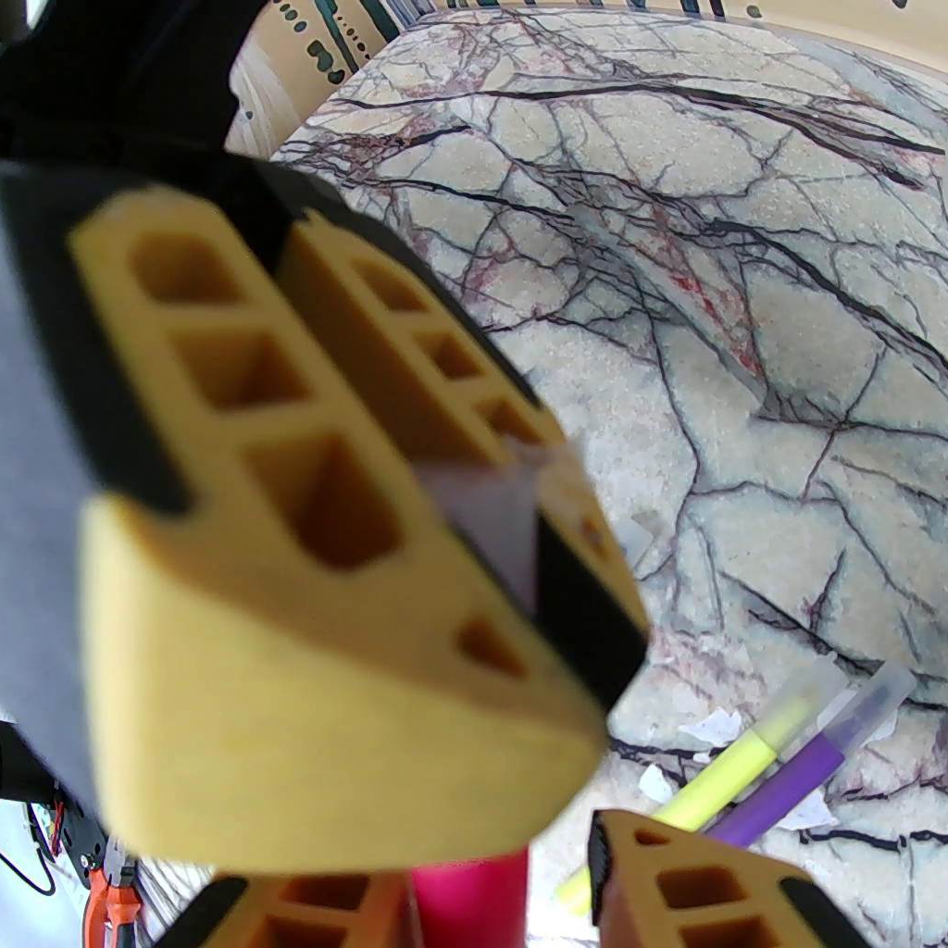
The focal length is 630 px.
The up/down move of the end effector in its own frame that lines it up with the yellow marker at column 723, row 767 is 9 cm down.
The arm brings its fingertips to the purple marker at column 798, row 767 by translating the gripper 9 cm to the right, 8 cm down and 5 cm forward.
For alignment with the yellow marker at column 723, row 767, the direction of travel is right.
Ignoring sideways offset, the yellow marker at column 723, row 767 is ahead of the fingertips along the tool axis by 6 cm.
